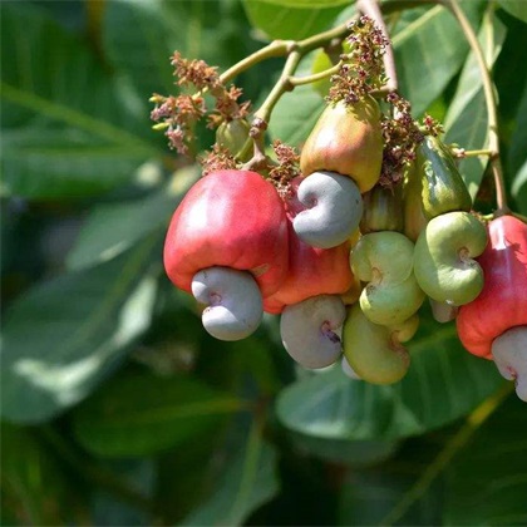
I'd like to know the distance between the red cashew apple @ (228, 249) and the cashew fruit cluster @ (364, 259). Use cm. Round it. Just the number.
6
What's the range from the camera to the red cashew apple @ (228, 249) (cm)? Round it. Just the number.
75
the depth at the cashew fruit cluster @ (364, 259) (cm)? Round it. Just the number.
77
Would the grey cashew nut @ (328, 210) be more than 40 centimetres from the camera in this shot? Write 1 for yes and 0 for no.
1
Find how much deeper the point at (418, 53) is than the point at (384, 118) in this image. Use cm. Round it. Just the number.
25
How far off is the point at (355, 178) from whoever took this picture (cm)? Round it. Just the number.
77
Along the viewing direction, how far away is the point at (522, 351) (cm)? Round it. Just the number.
78
